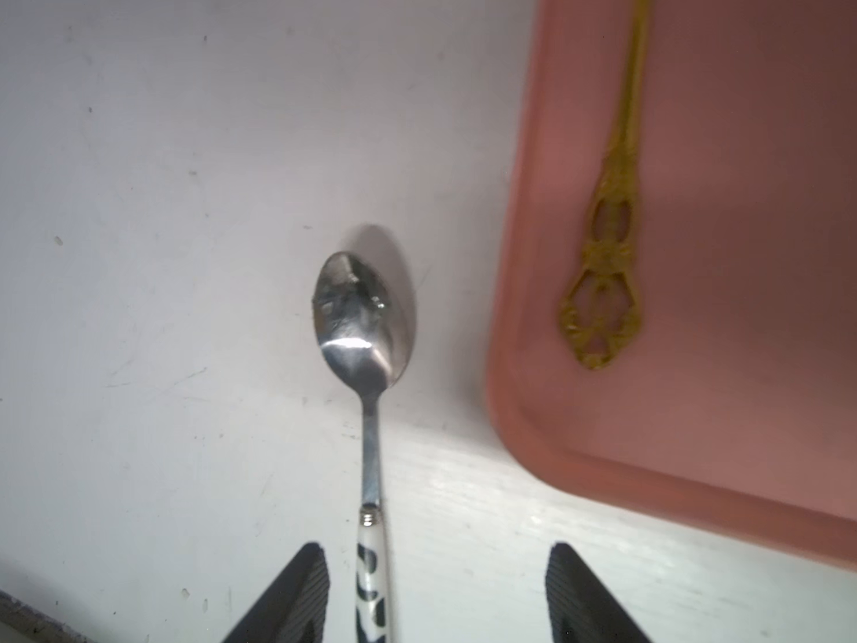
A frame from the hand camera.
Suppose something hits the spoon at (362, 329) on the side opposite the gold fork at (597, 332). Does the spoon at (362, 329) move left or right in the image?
right
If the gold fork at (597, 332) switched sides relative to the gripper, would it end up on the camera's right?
no
